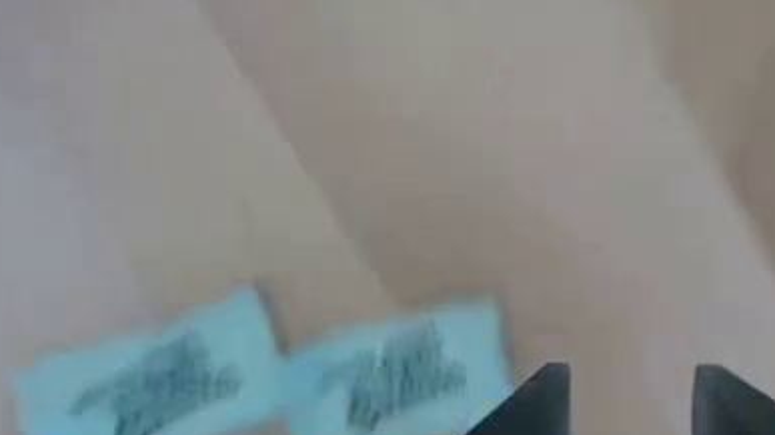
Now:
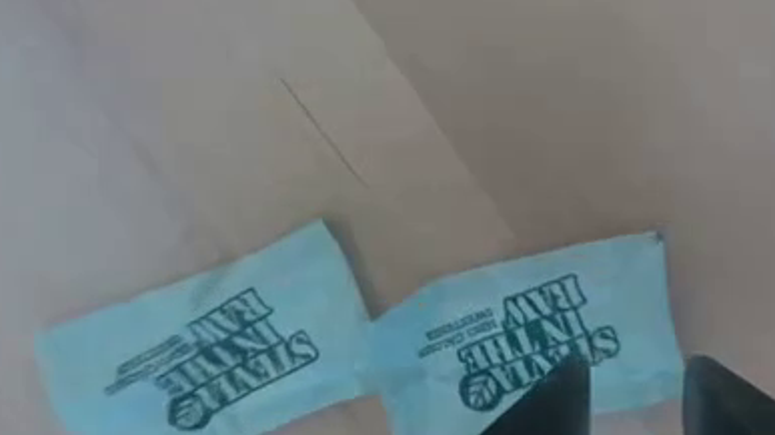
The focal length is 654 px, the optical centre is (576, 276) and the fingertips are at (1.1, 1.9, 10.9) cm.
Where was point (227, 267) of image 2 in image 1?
[174, 320]
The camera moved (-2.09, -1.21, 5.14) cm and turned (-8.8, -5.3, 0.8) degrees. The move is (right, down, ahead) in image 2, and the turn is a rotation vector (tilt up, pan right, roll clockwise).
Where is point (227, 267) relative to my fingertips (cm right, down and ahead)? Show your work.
Match in image 1: (174, 320)
Lens distortion: small
With the camera's turn undone = (174, 320) rotated by (8.8, 5.3, -0.8) degrees = (253, 225)
Disparity in y = 225 - 267 = -42 px
Pixels from centre = 225 - 276 = -51 px
Depth = (focal length · move down - pixels from centre · move ahead) / disparity = (654 · (-1.21) - (-51) · 5.14) / (-42) = (-791.34 - (-262.14)) / (-42) = -529.2 / (-42) = 12.6 cm
Right of the camera = (x - centre x) · depth / focal length = (227 - 576) · 12.6 / 654 = -6.7 cm
Down from the camera = (y - centre y) · depth / focal length = (267 - 276) · 12.6 / 654 = -0.2 cm
From the fingertips = (right, down, depth) - fingertips = (-6.7, -0.2, 12.6) - (1.1, 1.9, 10.9) = (-7.8, -2.1, 1.7) cm
If I closed now, would that point be between the fingertips? no
